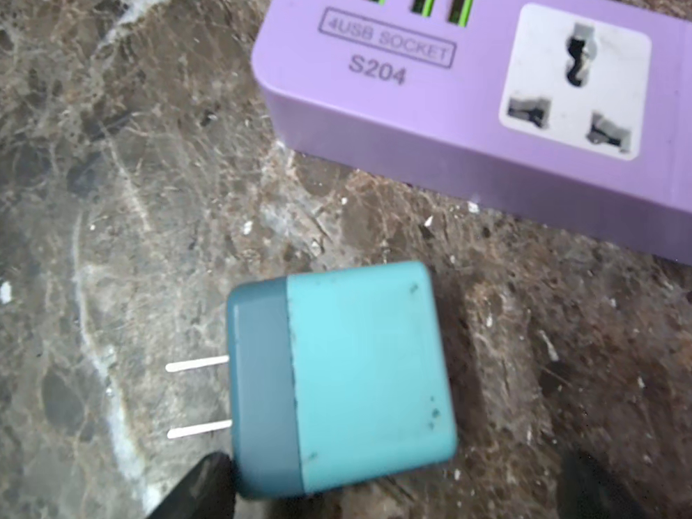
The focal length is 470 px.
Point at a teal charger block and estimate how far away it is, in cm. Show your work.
Location: (339, 379)
Endpoints: (231, 394), (444, 364)
Apparent size = √((444 − 231)² + (394 − 364)²) = 215 px
Physical size ≈ 4.5 cm
Depth = focal length × physical size ÷ apparent size = 470 × 4.5 ÷ 215 = 9.8 cm
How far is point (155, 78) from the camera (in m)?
0.143
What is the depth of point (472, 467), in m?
0.115
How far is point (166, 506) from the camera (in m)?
0.076
